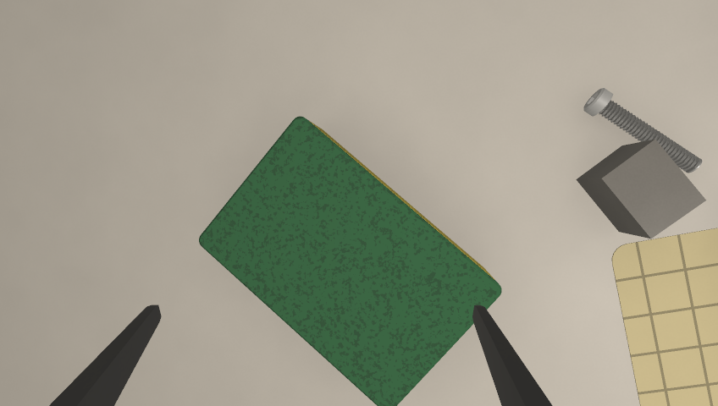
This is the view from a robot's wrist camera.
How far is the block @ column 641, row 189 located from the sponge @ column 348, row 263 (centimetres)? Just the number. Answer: 12.6
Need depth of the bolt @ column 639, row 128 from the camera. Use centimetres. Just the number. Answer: 18.2
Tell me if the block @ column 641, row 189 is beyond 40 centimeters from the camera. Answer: no
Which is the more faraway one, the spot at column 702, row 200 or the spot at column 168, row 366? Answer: spot at column 168, row 366
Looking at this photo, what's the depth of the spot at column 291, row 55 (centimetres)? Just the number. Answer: 21.0
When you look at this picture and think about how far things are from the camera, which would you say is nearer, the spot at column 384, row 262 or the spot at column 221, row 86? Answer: spot at column 384, row 262
